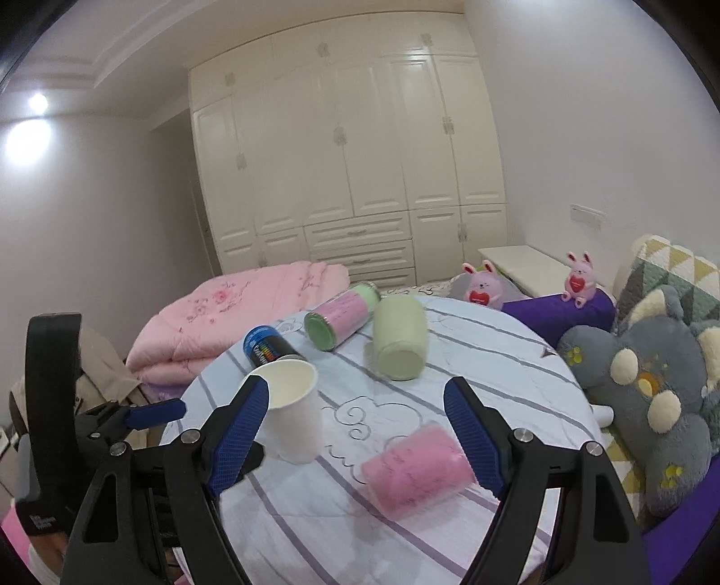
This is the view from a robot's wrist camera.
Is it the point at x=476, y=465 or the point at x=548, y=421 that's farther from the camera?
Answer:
The point at x=548, y=421
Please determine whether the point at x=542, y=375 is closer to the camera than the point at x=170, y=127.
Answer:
Yes
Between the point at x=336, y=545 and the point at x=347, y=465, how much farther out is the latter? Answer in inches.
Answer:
3.0 in
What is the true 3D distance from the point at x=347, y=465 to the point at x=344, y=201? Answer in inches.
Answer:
75.9 in
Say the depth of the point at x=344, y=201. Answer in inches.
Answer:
75.6 in
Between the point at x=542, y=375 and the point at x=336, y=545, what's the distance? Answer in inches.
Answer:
11.4 in
